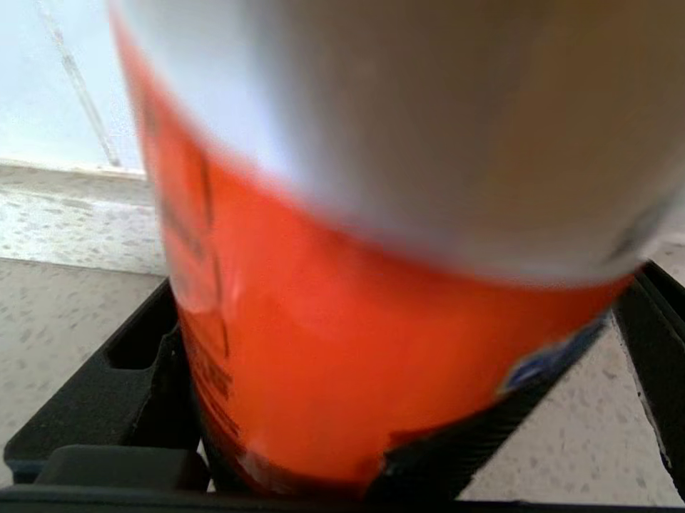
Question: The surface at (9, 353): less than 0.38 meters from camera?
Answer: Yes

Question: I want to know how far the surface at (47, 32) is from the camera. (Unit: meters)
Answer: 0.16 meters

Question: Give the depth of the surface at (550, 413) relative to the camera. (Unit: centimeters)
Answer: 17 centimeters

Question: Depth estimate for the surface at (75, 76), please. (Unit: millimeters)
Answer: 161 millimeters

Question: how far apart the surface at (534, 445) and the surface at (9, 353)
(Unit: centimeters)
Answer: 20 centimeters

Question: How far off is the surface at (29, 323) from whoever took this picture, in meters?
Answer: 0.19 meters

